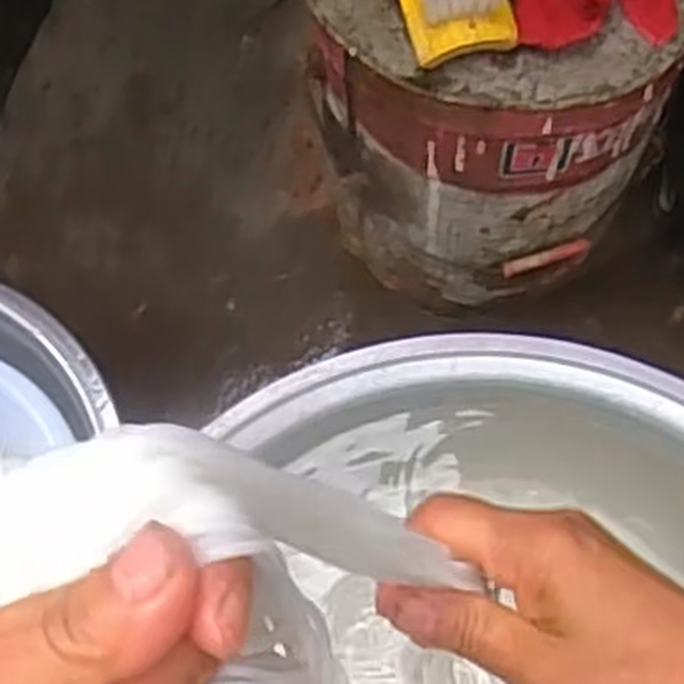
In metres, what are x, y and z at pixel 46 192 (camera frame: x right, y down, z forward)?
(-0.270, -0.137, 0.964)

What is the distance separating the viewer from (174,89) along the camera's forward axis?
100.0 centimetres

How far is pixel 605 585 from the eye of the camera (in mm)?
322

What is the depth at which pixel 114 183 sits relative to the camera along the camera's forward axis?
971mm

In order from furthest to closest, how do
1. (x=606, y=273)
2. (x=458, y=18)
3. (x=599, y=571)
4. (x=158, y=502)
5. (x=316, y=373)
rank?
(x=606, y=273), (x=316, y=373), (x=458, y=18), (x=599, y=571), (x=158, y=502)

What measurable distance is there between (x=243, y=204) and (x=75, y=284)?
167 mm

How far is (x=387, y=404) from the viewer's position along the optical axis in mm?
741

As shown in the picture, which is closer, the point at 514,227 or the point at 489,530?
the point at 489,530

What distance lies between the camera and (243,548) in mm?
214

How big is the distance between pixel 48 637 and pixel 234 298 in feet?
2.405

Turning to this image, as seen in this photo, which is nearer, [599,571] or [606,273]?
[599,571]

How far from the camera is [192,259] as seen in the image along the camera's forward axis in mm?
943

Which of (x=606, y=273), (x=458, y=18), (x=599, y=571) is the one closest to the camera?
(x=599, y=571)

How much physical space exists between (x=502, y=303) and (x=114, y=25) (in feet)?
1.537

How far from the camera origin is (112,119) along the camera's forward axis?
0.990 m

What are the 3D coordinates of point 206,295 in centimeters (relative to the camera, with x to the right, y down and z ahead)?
(-12.0, -4.1, 92.7)

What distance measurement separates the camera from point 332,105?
732mm

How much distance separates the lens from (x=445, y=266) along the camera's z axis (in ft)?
2.707

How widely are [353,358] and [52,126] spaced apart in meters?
0.426

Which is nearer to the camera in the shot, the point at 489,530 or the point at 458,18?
the point at 489,530

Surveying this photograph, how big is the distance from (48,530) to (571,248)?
0.649 m

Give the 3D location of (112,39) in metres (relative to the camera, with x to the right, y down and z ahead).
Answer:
(-0.220, -0.290, 1.015)

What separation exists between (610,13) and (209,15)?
493 millimetres
